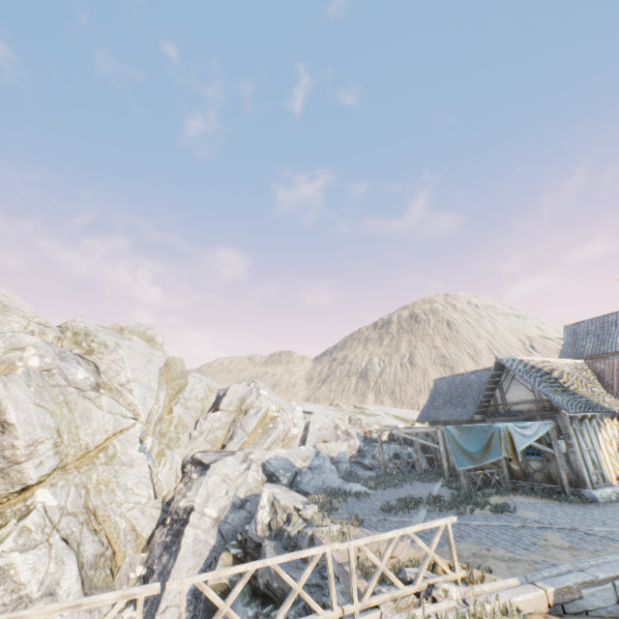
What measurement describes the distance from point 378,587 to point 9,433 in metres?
16.3

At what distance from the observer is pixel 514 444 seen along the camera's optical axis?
12.6 metres

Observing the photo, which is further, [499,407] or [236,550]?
[499,407]

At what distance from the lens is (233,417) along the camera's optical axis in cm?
2281

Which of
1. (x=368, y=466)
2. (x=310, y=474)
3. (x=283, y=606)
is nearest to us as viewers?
(x=283, y=606)

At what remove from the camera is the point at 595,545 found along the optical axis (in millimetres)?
8570

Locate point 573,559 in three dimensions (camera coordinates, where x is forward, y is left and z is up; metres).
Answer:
(7.80, -6.64, -6.30)

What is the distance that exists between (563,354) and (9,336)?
35.7 m

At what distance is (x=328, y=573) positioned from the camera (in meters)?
5.70

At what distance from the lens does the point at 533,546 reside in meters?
8.67

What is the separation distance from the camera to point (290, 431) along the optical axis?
2344cm

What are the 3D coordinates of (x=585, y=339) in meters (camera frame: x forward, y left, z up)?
(22.78, -20.33, -2.24)

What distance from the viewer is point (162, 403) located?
21.0 metres

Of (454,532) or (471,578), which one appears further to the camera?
(454,532)

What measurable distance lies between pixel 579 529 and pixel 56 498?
65.6ft

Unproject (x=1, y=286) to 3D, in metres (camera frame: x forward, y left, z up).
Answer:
(22.08, 21.97, 1.62)

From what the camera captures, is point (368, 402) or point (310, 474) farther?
point (368, 402)

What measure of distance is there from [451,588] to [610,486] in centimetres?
1265

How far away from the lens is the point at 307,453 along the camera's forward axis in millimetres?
20453

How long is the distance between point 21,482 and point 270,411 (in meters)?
14.2

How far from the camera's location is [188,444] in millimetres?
20219

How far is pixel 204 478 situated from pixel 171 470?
221 centimetres

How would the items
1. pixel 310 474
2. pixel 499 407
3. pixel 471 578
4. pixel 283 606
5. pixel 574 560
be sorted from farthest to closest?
pixel 310 474, pixel 499 407, pixel 574 560, pixel 471 578, pixel 283 606
